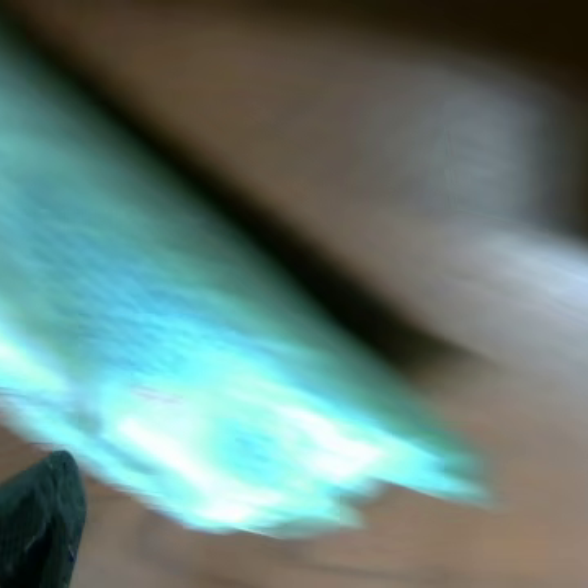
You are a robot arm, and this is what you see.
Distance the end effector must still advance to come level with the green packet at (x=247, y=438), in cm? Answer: Close to 1.1 centimetres.
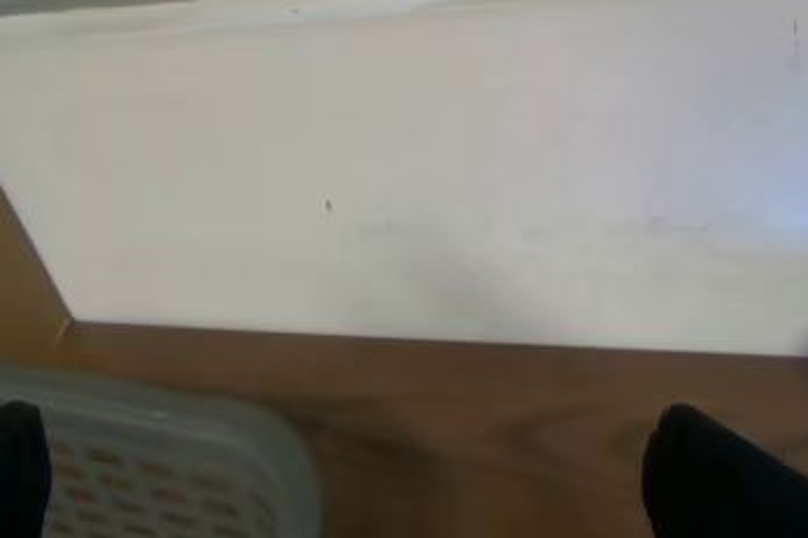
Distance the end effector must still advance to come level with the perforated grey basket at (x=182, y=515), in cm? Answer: Close to 22.9 centimetres.
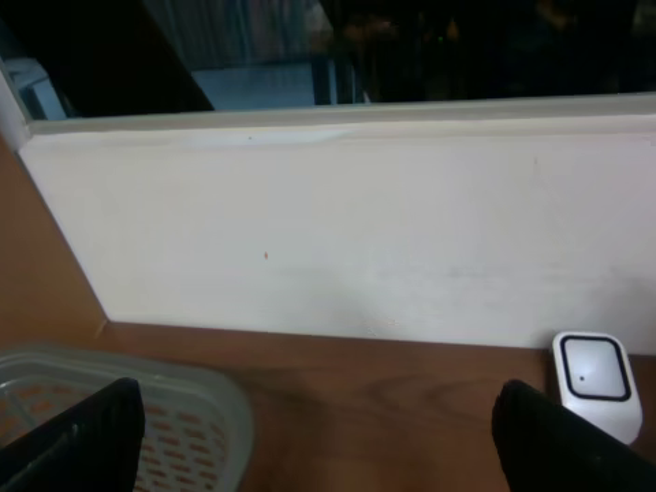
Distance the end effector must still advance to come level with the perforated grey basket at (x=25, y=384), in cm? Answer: Close to 24.8 centimetres.
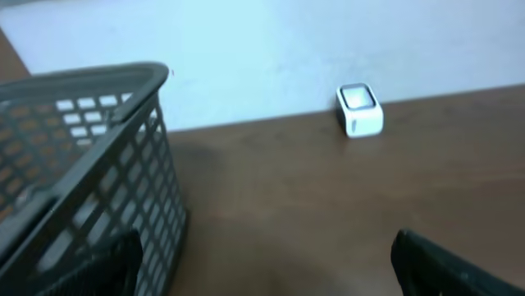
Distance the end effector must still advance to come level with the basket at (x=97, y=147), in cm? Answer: Close to 12.0 centimetres.
